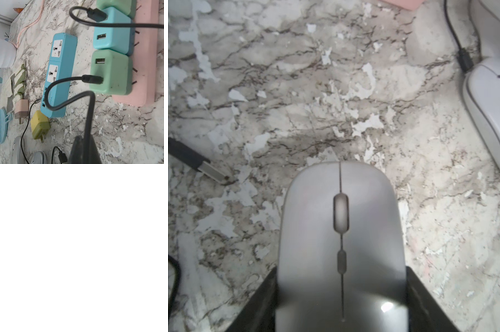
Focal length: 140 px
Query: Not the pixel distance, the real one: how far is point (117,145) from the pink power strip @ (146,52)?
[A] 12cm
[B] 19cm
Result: A
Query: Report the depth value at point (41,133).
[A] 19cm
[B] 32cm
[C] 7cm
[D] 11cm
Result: B
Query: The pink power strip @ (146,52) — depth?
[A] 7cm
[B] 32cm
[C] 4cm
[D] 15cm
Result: D
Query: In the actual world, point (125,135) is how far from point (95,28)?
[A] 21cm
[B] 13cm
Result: B
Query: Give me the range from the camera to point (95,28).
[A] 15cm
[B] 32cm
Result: A
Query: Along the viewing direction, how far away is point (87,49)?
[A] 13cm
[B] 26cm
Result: B
